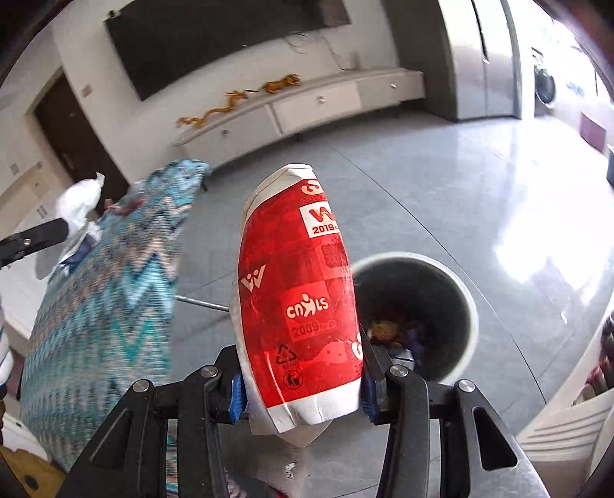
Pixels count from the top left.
Question: Does the bin located at (466, 299) sit beyond the 65 centimeters mark from the camera?
Answer: no

Question: distance camera point (151, 267)
Answer: Its depth is about 23.3 centimeters.

Question: Does point (221, 183) appear closer to the camera than point (470, 287) in this picture?
Answer: no

